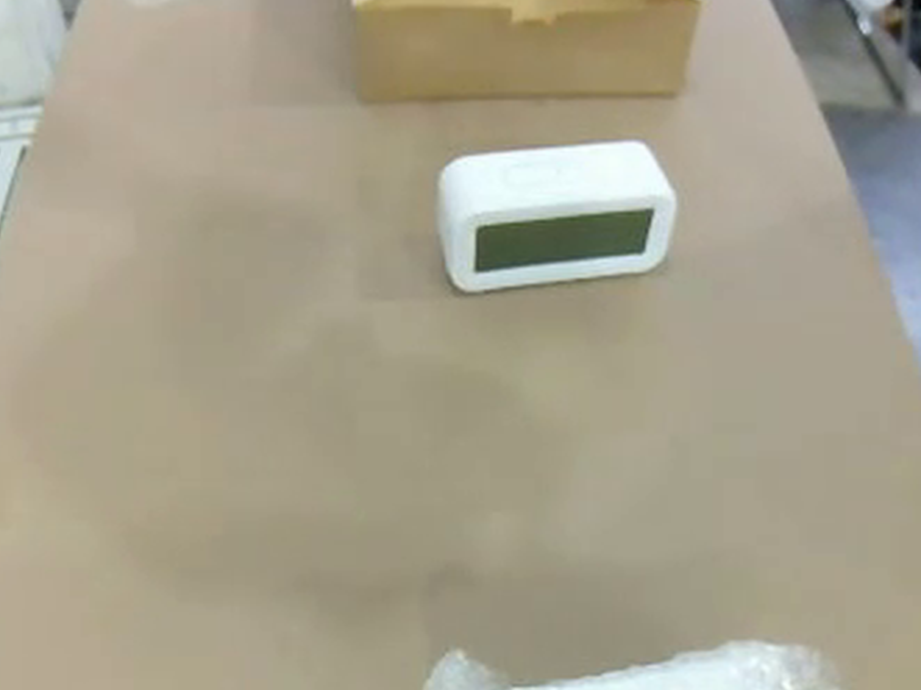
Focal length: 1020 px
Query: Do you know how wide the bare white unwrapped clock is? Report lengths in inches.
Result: 3.2 inches
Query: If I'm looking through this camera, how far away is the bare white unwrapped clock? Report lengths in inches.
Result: 22.5 inches
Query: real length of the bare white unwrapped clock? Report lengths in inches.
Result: 5.5 inches
